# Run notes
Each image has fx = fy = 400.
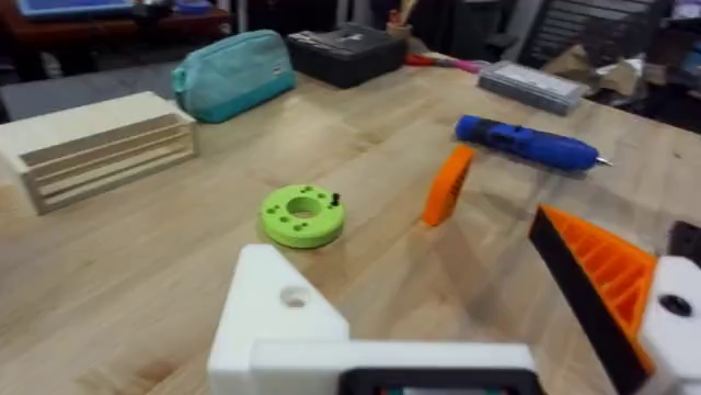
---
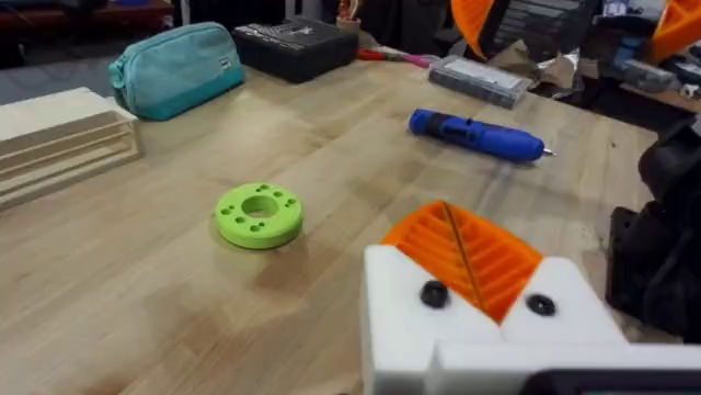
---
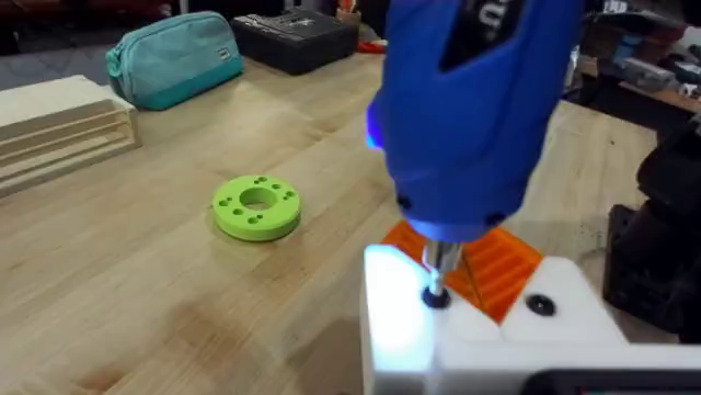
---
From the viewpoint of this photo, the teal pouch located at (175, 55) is 0.56 m away.
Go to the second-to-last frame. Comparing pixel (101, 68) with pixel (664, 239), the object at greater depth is pixel (101, 68).
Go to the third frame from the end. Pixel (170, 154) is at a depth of 0.49 m.
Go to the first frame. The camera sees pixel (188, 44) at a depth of 1.60 m.
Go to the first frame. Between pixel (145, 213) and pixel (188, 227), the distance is 0.05 m.
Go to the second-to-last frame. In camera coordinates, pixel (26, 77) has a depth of 1.24 m.
